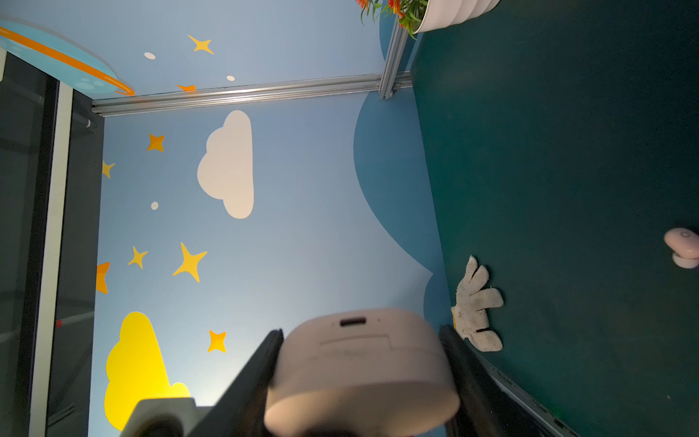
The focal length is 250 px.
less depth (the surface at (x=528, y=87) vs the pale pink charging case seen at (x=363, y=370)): the pale pink charging case seen at (x=363, y=370)
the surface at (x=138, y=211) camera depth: 68.9 cm
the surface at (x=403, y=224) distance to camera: 70.9 cm
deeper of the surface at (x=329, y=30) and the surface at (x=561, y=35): the surface at (x=329, y=30)
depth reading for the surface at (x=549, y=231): 30.9 cm
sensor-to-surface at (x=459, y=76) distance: 47.6 cm
